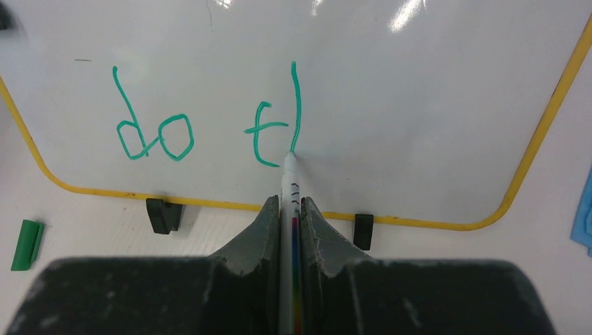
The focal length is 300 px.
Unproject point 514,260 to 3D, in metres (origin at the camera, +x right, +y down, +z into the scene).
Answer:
(0.166, 0.070, 0.226)

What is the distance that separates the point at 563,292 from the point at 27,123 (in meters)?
0.410

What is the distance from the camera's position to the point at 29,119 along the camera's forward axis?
0.218 m

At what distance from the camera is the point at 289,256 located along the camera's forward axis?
109 mm

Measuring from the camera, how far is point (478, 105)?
168 mm

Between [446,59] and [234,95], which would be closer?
[446,59]

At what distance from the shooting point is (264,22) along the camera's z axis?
0.161 m

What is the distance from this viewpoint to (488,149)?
0.592ft

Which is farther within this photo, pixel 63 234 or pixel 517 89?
pixel 63 234

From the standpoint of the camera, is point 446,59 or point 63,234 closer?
point 446,59

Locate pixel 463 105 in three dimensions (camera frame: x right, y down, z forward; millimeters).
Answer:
(95, -36, 169)

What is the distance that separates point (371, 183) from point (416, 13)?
10.3 cm

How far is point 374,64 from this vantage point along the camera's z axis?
0.539ft

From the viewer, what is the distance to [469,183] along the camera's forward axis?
7.62 inches

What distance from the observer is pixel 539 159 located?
25.3 cm

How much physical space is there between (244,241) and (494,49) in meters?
0.156

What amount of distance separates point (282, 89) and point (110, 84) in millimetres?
113

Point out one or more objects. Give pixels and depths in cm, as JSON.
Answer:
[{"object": "vertical stroke", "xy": [298, 105], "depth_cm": 18.3}, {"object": "white marker", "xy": [290, 183], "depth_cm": 16.2}]
